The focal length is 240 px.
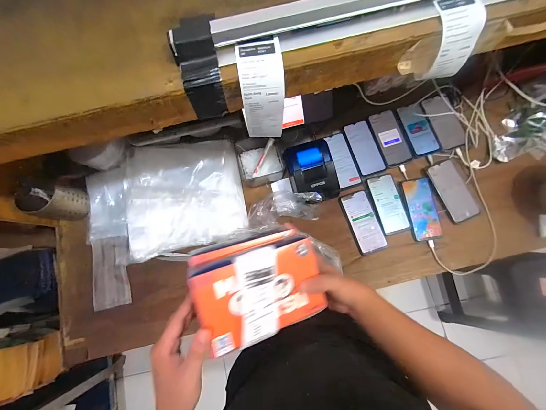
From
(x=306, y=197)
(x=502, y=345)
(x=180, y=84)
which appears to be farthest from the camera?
(x=502, y=345)

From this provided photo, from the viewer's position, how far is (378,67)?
0.333 meters

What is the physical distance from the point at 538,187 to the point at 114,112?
36.81 inches

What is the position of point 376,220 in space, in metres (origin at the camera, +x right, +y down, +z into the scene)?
(0.276, 0.042, 0.641)

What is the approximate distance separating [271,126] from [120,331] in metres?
0.638

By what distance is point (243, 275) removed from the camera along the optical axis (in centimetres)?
31.0

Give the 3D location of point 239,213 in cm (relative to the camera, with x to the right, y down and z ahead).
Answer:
(-8.9, 2.3, 64.4)

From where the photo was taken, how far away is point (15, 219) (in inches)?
23.34

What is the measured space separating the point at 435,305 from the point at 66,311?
5.262 feet

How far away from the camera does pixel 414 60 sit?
338mm

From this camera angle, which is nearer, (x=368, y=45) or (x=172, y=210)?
(x=368, y=45)

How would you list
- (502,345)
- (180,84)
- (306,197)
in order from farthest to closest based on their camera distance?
(502,345) → (306,197) → (180,84)

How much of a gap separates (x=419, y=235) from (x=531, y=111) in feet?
1.602

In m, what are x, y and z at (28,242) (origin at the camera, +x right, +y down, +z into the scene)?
(-1.323, 0.202, 1.294)

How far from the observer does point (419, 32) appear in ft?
0.979

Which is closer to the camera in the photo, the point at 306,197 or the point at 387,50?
the point at 387,50

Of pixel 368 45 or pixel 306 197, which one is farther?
pixel 306 197

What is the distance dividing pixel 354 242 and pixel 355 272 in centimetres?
7.9

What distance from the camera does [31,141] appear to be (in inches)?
12.25

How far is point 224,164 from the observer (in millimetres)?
657

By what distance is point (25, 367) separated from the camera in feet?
3.044

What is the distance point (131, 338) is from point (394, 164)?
84.6cm

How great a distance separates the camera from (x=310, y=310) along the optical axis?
1.156 ft
